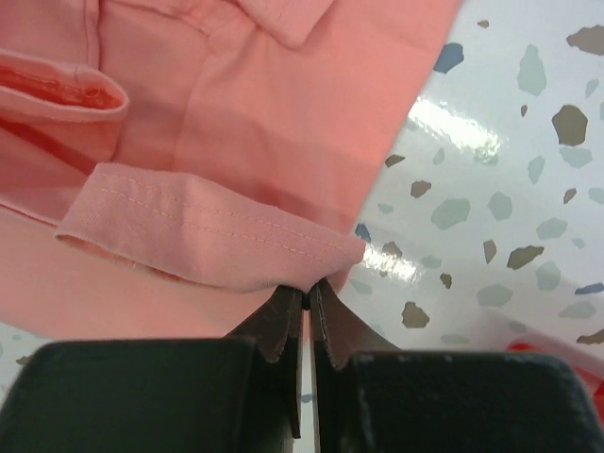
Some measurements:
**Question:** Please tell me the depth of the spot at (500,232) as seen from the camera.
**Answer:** Around 20.0 cm.

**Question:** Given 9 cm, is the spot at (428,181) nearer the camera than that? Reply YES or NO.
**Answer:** NO.

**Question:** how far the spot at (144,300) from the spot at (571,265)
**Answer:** Around 23.7 cm.

